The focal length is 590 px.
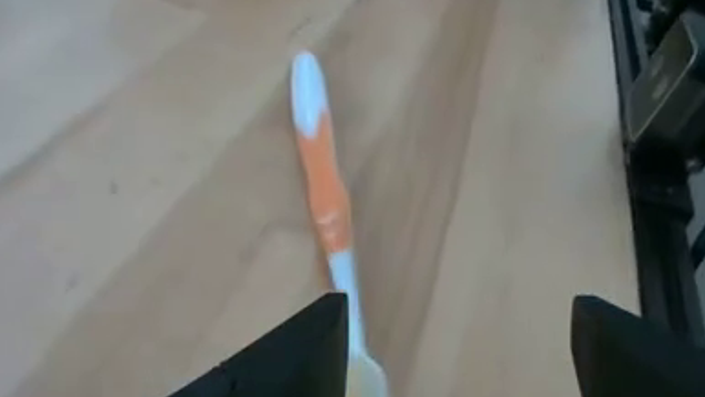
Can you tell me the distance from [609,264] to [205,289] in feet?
0.412

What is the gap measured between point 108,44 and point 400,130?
11.3 cm

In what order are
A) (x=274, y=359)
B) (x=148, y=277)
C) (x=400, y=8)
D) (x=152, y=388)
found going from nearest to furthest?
1. (x=274, y=359)
2. (x=152, y=388)
3. (x=148, y=277)
4. (x=400, y=8)

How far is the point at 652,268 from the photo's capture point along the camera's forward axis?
0.188m

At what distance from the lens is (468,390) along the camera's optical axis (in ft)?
0.466

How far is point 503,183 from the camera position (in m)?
0.210

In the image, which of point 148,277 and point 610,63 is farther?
point 610,63

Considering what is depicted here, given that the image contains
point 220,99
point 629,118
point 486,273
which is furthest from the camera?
point 629,118

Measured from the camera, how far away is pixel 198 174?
0.606 feet

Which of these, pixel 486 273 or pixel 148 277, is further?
pixel 486 273

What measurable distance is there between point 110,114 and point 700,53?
201 mm

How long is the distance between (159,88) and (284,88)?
44 mm

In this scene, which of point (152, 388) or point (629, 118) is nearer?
point (152, 388)

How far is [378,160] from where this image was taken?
0.207 m

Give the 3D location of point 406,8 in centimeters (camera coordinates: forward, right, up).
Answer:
(31.0, 2.9, 9.9)

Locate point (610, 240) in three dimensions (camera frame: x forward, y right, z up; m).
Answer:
(0.196, 0.089, -0.014)

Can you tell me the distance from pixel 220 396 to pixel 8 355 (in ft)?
0.280

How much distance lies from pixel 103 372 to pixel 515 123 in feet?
0.587

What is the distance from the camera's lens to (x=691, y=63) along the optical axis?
199 mm

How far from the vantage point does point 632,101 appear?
0.243 m

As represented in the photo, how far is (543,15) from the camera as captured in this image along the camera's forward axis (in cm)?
34.2

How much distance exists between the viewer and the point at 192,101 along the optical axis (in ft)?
0.697

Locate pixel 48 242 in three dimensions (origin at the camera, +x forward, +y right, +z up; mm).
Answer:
(156, -76, -11)
